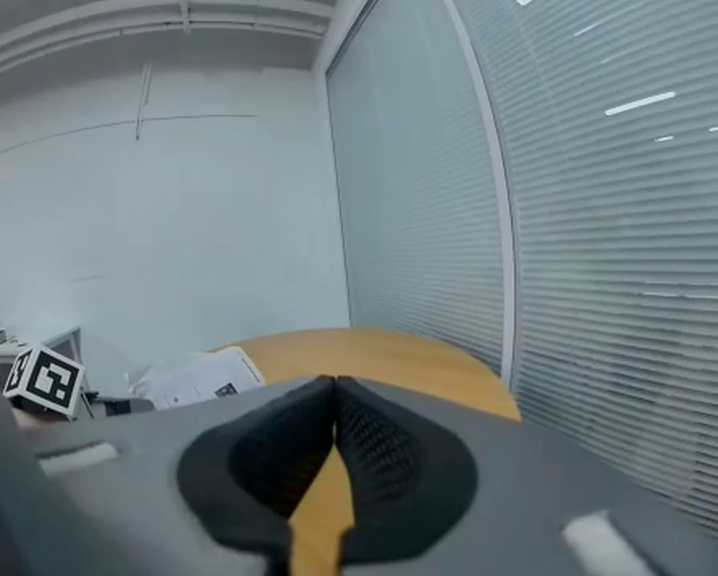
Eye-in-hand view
<question>How much distance lies between the book at pixel 198,372 and point 212,227, point to point? Use a full sentence.</question>
<answer>Taking depth into account, the book at pixel 198,372 and point 212,227 are 1.445 metres apart.</answer>
<question>Does point 380,183 lie farther from the camera than the book at pixel 198,372? Return a boolean.</question>
<answer>true</answer>
<question>What distance separates point 476,209 from the camera? Use a full sentence.</question>
<answer>Measured from the camera, point 476,209 is 0.699 metres away.</answer>
